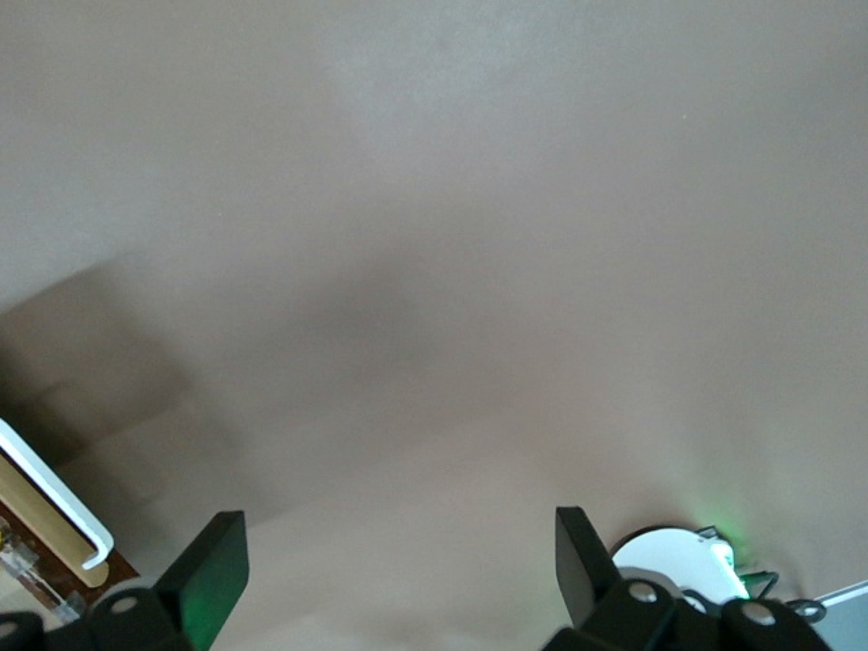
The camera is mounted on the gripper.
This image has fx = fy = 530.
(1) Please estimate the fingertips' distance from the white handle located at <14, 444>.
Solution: 435mm in a straight line.
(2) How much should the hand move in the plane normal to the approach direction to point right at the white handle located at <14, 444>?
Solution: It's 338mm to the left and 68mm down in the gripper's frame.
